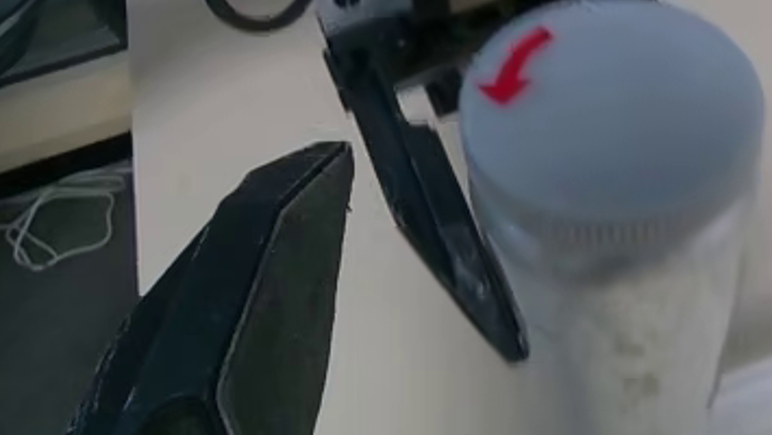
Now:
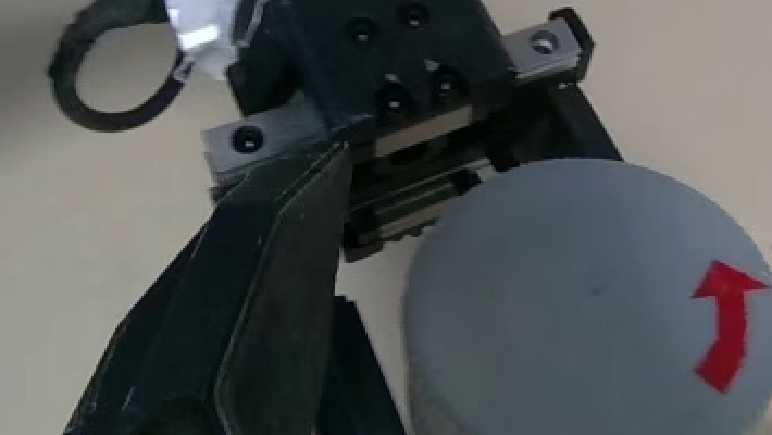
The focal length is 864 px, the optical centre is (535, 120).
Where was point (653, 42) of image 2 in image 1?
out of view
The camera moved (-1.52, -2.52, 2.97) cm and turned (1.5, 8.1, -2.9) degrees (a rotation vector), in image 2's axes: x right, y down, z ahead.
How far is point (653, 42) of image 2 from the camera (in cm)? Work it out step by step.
Same point in image 1: out of view, so can't triangulate
Depth by eye ≈ 43.3 cm
